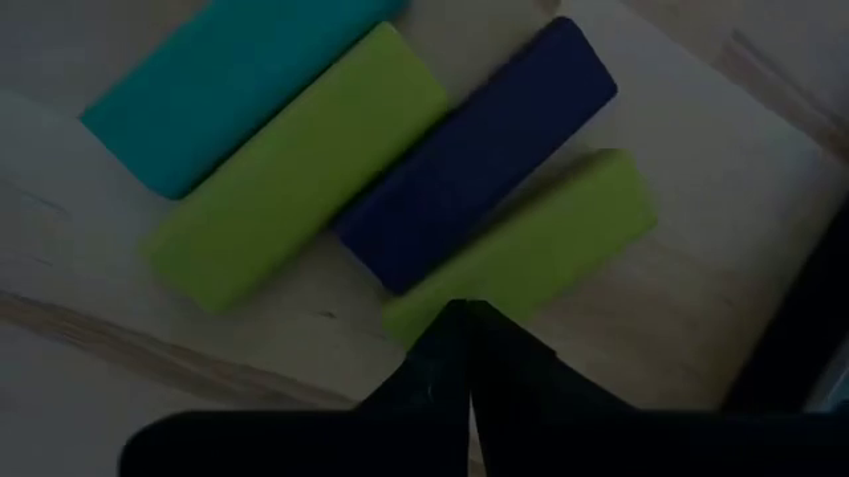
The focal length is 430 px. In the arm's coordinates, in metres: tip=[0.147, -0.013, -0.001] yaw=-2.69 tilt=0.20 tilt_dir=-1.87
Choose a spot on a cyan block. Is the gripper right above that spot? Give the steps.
Cyan block: pixel (234, 86)
Spot straight below the gripper: (456, 292)
Offset right in the picture: about -0.054 m
Offset up in the picture: about 0.054 m
Picture right, in the arm's axes = (cos(yaw), sin(yaw)) = (cos(-2.69), sin(-2.69)) = (-0.900, -0.436)
Picture up, in the arm's axes = (-sin(yaw), cos(yaw)) = (0.436, -0.900)
Move = offset right * picture right + offset up * picture up = -0.054 * (-0.900, -0.436) + 0.054 * (0.436, -0.900) = (0.072, -0.025) m
New position = tip + move = (0.147, -0.013) + (0.072, -0.025) = (0.219, -0.038) m
Length of the move = sqrt(0.072^2 + (-0.025)^2) = 0.076 m
Lined up (within 0.02 m)? 0.076 >= 0.02, so no
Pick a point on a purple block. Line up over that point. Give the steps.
Purple block: pixel (479, 151)
Spot straight below the gripper: (456, 292)
Offset right in the picture: about 0.003 m
Offset up in the picture: about 0.040 m
Picture right, in the arm's axes = (cos(yaw), sin(yaw)) = (cos(-2.69), sin(-2.69)) = (-0.900, -0.436)
Picture up, in the arm's axes = (-sin(yaw), cos(yaw)) = (0.436, -0.900)
Move = offset right * picture right + offset up * picture up = 0.003 * (-0.900, -0.436) + 0.040 * (0.436, -0.900) = (0.015, -0.037) m
New position = tip + move = (0.147, -0.013) + (0.015, -0.037) = (0.162, -0.050) m
Length of the move = sqrt(0.015^2 + (-0.037)^2) = 0.040 m
Lined up to begin with (within 0.02 m)? 0.040 >= 0.02, so no
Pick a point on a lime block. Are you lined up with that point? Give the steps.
Lime block: pixel (299, 167)
Spot straight below the gripper: (456, 292)
Offset right in the picture: about -0.040 m
Offset up in the picture: about 0.036 m
Picture right, in the arm's axes = (cos(yaw), sin(yaw)) = (cos(-2.69), sin(-2.69)) = (-0.900, -0.436)
Picture up, in the arm's axes = (-sin(yaw), cos(yaw)) = (0.436, -0.900)
Move = offset right * picture right + offset up * picture up = -0.040 * (-0.900, -0.436) + 0.036 * (0.436, -0.900) = (0.052, -0.015) m
New position = tip + move = (0.147, -0.013) + (0.052, -0.015) = (0.199, -0.028) m
Length of the move = sqrt(0.052^2 + (-0.015)^2) = 0.054 m
Lined up (within 0.02 m)? 0.054 >= 0.02, so no
